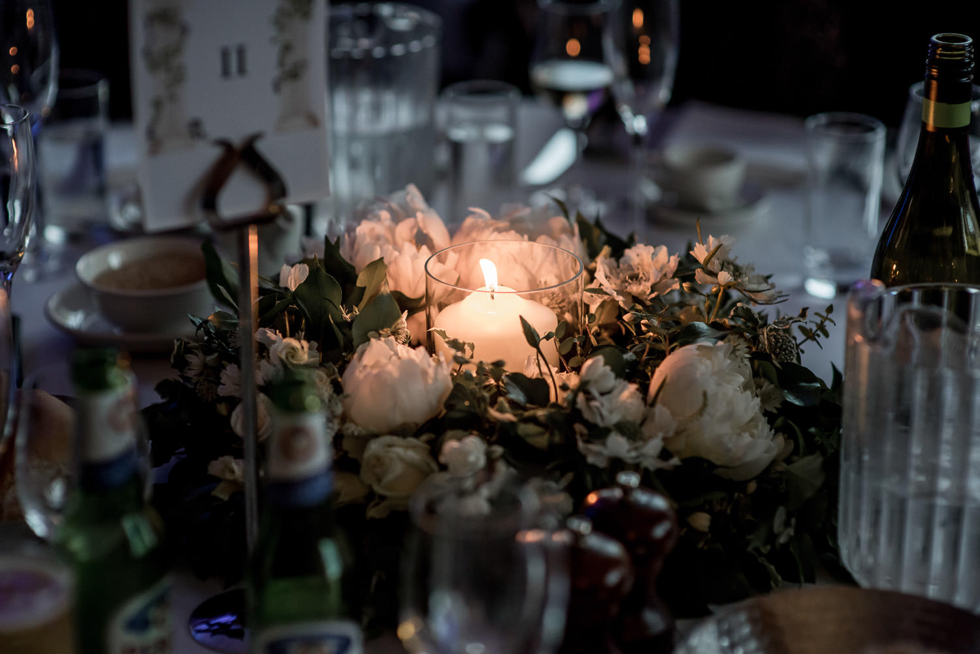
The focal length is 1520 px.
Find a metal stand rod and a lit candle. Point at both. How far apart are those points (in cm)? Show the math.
Metal stand rod: pixel (247, 367), depth ≈ 84.6 cm
Lit candle: pixel (496, 323), depth ≈ 91.1 cm
Offset across the image ≈ 14.1 cm
Depth offset = 91.1 - 84.6 = 6.5 cm
Total distance = √(offset across the image² + depth offset²) = √(14.1² + 6.5²) = 15.5 cm
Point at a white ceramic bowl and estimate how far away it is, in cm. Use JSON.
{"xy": [147, 282], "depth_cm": 121.8}
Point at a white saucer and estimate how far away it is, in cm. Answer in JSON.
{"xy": [101, 332], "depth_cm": 118.9}
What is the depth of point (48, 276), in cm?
134.3
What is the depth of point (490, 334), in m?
0.912
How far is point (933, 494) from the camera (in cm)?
81.8
